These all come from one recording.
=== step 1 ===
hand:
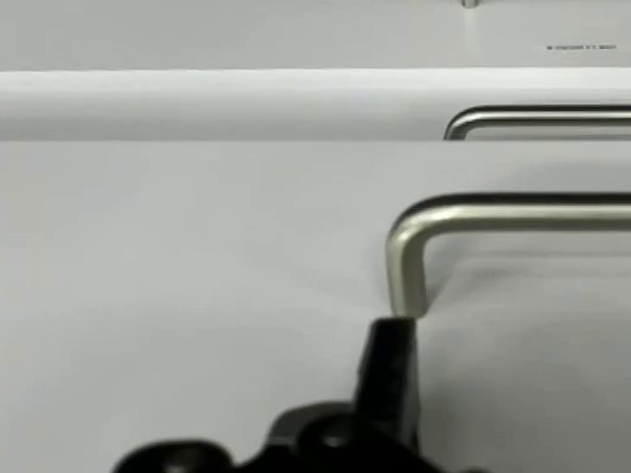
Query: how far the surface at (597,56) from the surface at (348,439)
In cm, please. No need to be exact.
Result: Best guess: 32cm.
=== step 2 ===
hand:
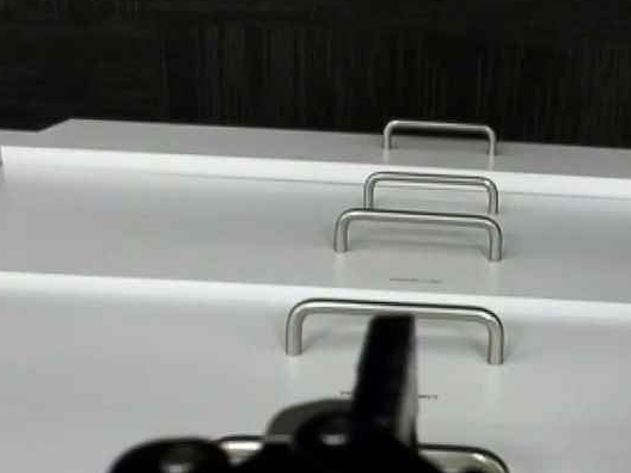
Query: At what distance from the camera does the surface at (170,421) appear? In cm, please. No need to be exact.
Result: About 39cm.
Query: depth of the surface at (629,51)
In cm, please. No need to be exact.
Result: 96cm or so.
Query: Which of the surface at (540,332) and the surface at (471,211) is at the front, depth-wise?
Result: The surface at (540,332), by the look of it.
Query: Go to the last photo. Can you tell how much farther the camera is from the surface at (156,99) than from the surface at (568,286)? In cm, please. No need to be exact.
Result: Roughly 56cm.
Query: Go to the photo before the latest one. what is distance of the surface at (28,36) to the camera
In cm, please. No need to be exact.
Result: That's 47cm.
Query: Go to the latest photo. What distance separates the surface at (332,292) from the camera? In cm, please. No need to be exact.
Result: Estimated at 52cm.
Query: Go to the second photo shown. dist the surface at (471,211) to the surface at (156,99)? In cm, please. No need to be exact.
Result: That's roughly 51cm.
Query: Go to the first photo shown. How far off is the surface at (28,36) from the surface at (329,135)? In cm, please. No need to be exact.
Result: Estimated: 17cm.
